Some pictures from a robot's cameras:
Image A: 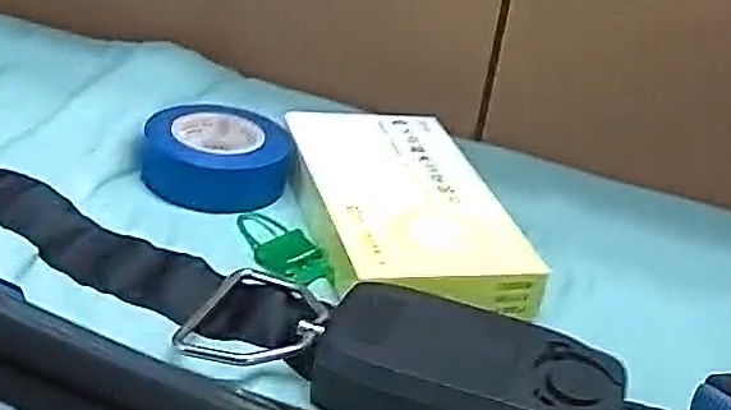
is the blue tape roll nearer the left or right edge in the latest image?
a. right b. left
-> b
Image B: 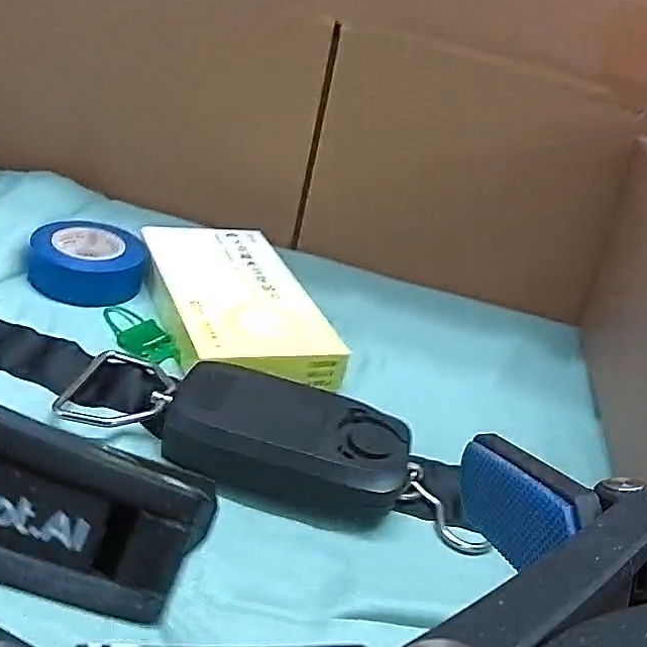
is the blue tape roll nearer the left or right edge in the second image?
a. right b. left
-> b
